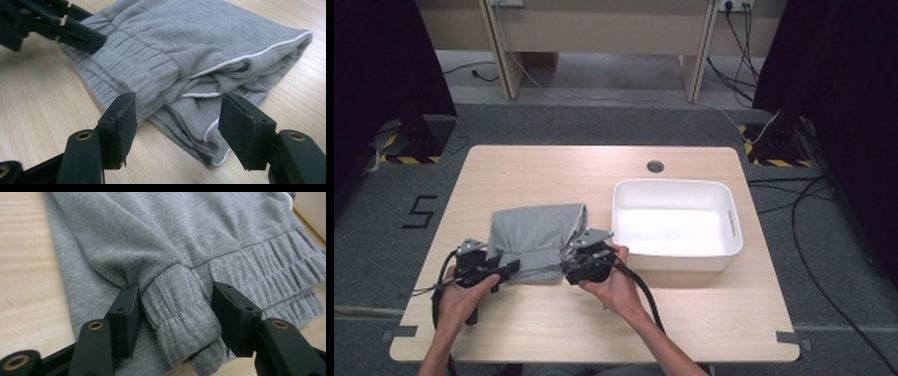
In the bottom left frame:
Query: depth check: the ribbed waistband near x=180, y=318 vs pixel x=75, y=240, which is farther
Result: pixel x=75, y=240
Query: Need the farther of pixel x=293, y=231 and pixel x=101, y=309 from the camera.
Result: pixel x=293, y=231
Query: Please compare pixel x=139, y=355 and pixel x=261, y=353 and say which is nearer to the camera.
Result: pixel x=261, y=353
Query: What is the distance between the camera and pixel x=166, y=325? [centimeters]
Result: 8.2
Query: Tell me the distance from the camera to pixel x=125, y=259. [centimeters]
Result: 9.3
